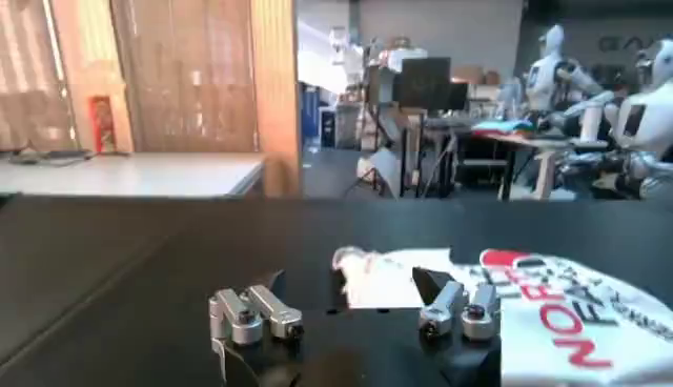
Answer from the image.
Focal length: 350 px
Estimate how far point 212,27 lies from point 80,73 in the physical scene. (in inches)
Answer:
23.4
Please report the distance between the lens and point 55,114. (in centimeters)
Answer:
150.3
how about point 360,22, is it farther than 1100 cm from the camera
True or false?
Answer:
False.
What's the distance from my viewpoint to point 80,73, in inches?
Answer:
56.4
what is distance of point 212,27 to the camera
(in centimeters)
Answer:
139.0
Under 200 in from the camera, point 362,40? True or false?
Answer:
False.
